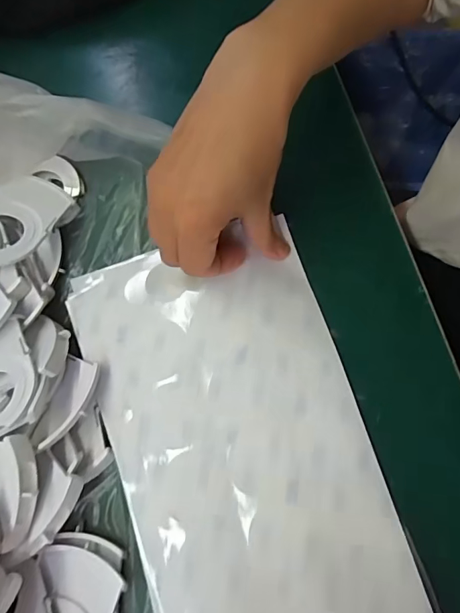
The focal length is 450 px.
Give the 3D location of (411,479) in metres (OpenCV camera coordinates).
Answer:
(0.154, 0.139, 0.368)

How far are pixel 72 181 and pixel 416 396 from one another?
0.341m

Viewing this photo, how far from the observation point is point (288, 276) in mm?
304

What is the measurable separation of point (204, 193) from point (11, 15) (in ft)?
0.927

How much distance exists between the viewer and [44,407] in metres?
0.300

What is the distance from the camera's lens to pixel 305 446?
28.4 centimetres

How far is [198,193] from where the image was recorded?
234mm

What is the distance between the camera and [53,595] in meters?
0.291

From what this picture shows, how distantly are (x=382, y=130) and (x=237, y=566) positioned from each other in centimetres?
112.2

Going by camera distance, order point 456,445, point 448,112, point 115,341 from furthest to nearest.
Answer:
1. point 448,112
2. point 456,445
3. point 115,341

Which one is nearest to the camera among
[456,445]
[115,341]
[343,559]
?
[343,559]

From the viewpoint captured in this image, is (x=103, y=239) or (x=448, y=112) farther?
(x=448, y=112)

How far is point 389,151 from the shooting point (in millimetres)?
1117

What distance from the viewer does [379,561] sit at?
0.848 feet

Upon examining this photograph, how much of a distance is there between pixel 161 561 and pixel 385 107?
1.192 m

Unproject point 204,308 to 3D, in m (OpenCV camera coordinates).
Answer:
(-0.013, -0.002, 0.304)

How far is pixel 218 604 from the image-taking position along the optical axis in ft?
0.884

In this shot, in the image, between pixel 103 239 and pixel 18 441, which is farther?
pixel 103 239

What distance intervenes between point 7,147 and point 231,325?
8.16 inches

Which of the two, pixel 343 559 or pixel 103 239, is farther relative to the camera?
pixel 103 239

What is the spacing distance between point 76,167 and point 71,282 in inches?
3.57

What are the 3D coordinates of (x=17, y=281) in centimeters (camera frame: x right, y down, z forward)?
(-13.3, -2.0, 31.0)

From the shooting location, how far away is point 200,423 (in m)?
0.295
